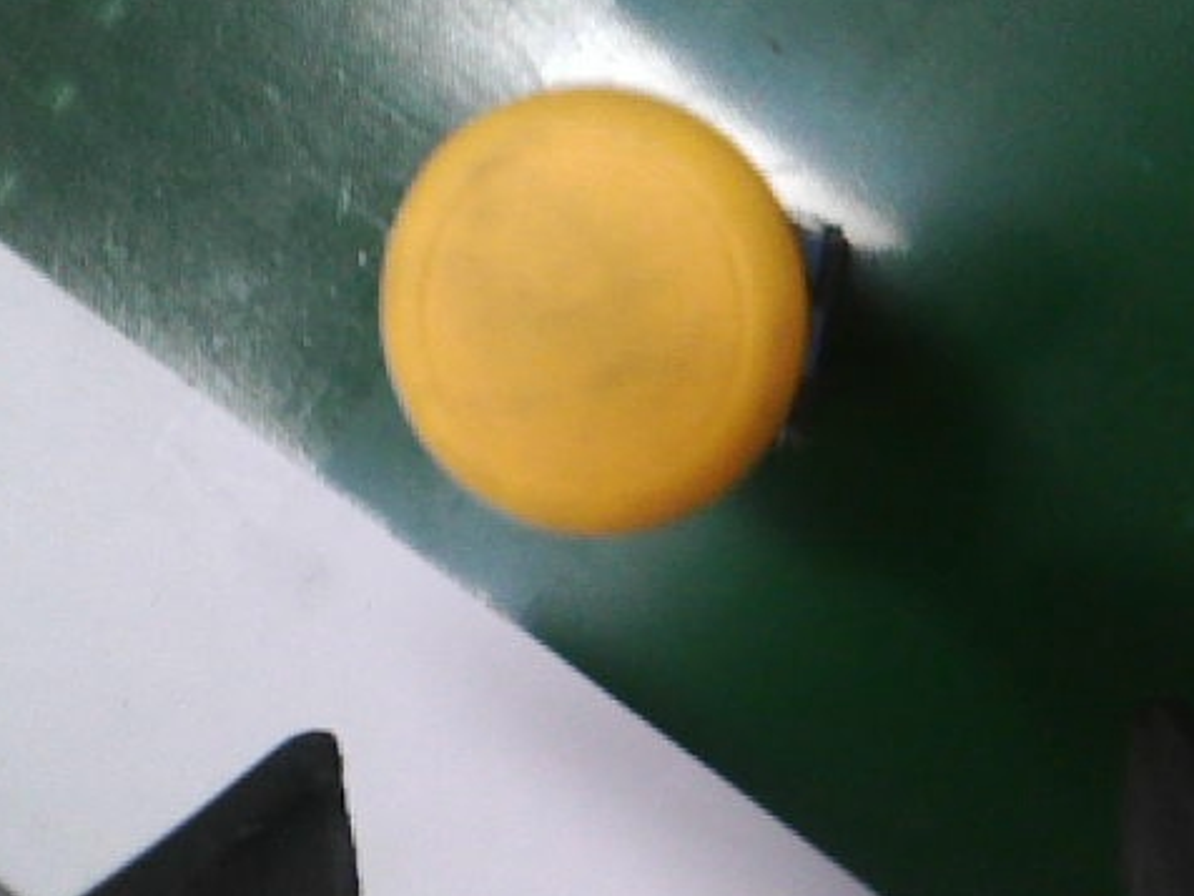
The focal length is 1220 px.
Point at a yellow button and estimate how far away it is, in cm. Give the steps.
Location: (595, 325)
Opposite edges: (594, 91), (594, 533)
Size in pixels = 533 - 91 = 442 px
True size: about 3.7 cm
Distance = focal length * true size / size in pixels = 1220 * 3.7 / 442 = 10.2 cm
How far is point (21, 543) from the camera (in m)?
0.26
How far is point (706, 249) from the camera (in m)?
0.10
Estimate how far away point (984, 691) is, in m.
0.18
